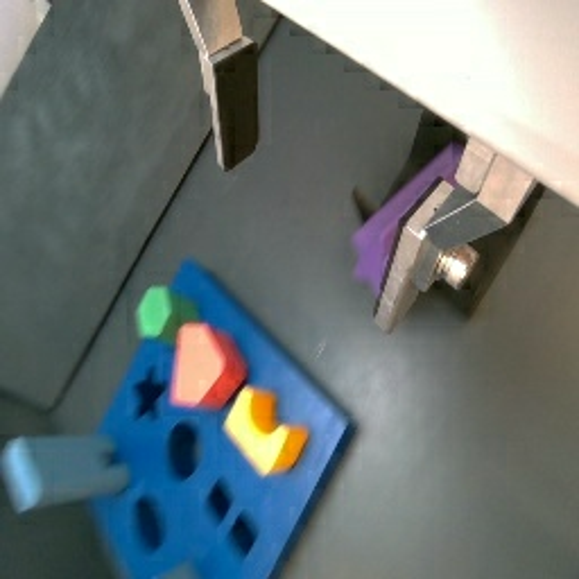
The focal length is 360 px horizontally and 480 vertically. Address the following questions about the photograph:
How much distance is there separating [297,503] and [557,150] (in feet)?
0.964

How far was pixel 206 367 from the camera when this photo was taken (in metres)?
0.309

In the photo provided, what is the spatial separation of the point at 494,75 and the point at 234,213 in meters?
0.410

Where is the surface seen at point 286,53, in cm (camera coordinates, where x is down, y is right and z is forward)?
(-24.2, 0.5, 47.6)

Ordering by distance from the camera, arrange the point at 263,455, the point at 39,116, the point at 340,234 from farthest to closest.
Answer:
the point at 39,116 → the point at 340,234 → the point at 263,455

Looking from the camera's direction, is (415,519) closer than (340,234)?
Yes

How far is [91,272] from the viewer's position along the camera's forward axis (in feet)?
1.598

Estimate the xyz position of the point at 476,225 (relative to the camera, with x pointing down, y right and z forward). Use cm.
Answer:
(-1.4, 5.2, 9.5)

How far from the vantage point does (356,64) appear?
430 millimetres

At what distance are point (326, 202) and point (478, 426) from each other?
229mm

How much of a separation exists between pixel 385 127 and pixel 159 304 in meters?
0.284

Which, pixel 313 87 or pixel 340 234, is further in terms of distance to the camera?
pixel 313 87

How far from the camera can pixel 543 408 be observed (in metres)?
0.292

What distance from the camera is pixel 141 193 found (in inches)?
19.07

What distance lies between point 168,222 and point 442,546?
1.405 feet

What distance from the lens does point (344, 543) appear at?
331mm

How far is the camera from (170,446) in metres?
0.373

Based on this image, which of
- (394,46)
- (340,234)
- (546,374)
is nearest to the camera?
(394,46)

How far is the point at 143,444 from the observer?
38.0 centimetres

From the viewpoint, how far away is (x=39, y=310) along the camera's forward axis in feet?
1.564

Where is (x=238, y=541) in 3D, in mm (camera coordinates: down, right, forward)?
(174, -41, 327)

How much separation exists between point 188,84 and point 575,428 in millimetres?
500

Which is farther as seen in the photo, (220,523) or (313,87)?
(313,87)
